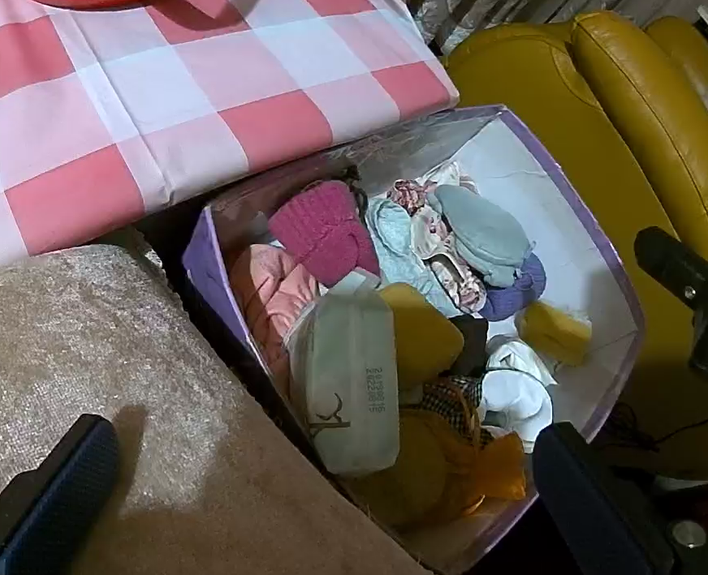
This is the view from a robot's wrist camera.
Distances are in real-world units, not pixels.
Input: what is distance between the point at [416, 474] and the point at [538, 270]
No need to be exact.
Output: 23 cm
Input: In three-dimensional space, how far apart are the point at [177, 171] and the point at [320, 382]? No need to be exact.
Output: 11 cm
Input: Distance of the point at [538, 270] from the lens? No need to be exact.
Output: 43 cm
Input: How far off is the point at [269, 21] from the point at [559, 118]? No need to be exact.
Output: 48 cm
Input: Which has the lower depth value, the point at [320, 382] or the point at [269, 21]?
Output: the point at [320, 382]
